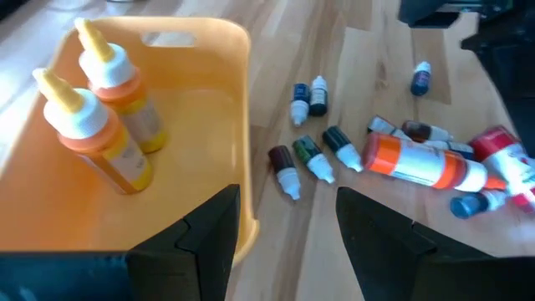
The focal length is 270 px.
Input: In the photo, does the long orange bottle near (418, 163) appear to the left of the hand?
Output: no
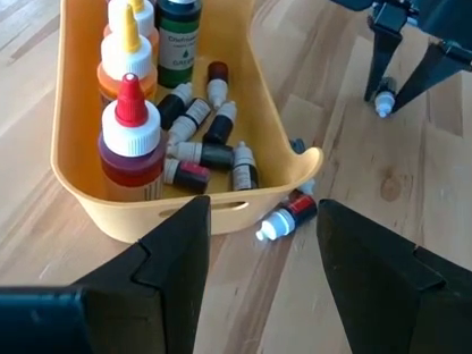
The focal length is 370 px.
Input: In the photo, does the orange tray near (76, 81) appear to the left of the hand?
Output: yes
